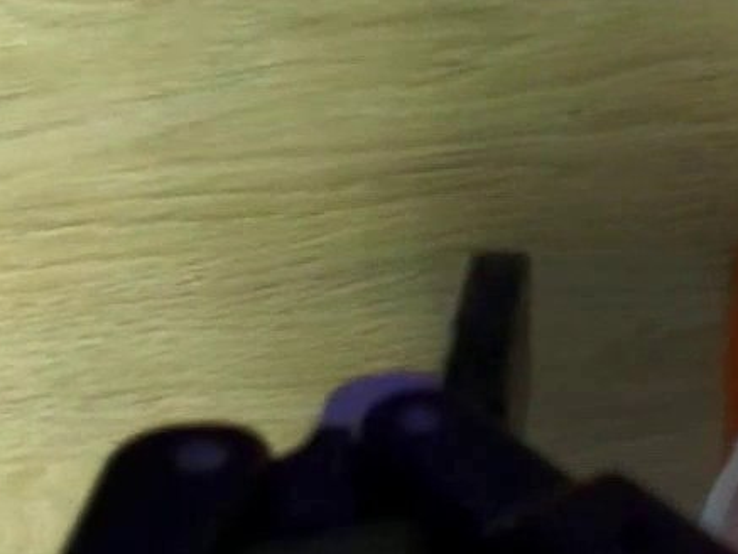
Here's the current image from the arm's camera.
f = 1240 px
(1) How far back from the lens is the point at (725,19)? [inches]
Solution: 11.1 inches
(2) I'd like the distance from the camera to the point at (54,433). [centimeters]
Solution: 36.1 centimeters
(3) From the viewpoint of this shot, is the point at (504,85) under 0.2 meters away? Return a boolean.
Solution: false
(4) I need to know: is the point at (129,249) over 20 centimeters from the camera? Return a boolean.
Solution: true
